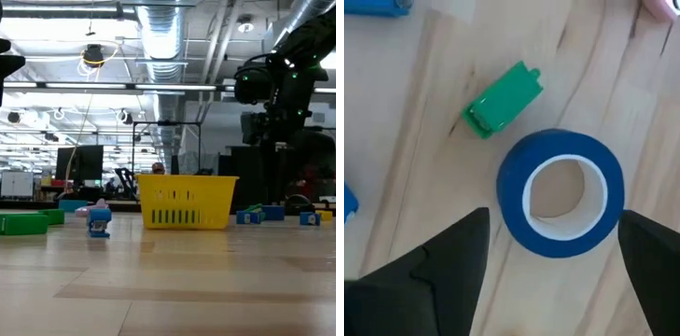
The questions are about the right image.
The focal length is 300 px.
Is the green stapler at <502, 98> found on the right side of the jaws from the camera's view? no
from the fingertips, is the blue tape roll at <560, 191> under 40 mm away no
Ignoring left-right and up-down, how far ahead of the fingers along the gripper's pointing direction is the green stapler at <502, 98>, in mm? 36
how far is the green stapler at <502, 98> off the gripper line vertically in the hand cam
(in mm) Positive means up. 39
